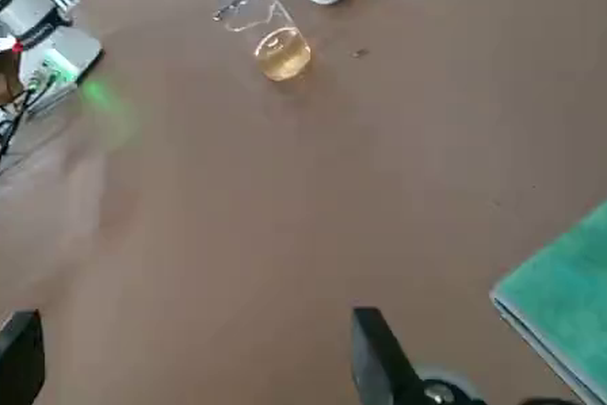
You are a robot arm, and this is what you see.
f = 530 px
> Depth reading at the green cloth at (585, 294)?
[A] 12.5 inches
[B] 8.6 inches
A
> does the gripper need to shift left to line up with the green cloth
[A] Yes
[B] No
B
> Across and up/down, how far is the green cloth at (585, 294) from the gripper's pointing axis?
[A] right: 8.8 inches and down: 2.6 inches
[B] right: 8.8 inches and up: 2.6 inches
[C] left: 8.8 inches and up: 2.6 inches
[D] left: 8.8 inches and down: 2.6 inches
A
